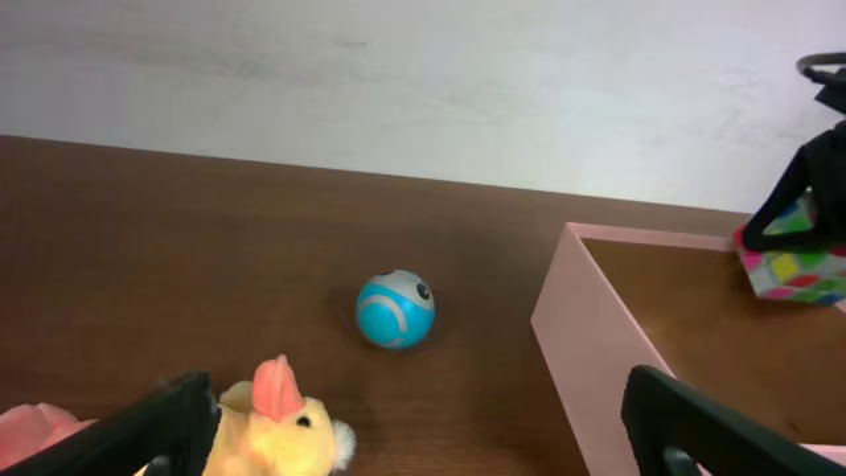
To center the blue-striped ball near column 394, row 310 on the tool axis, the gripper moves 2 cm to the left and 10 cm down.
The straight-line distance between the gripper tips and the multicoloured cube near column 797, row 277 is 31 cm.
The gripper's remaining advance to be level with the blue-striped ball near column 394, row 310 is 17 cm.
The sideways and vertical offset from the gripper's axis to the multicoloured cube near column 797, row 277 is 25 cm to the right and 7 cm down.
